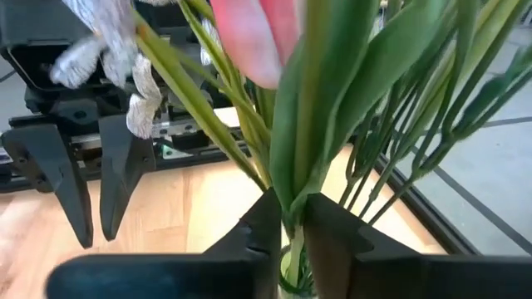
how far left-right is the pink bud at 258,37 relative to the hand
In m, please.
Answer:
0.014 m left
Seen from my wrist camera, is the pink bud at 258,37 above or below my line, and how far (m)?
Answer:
0.060 m up
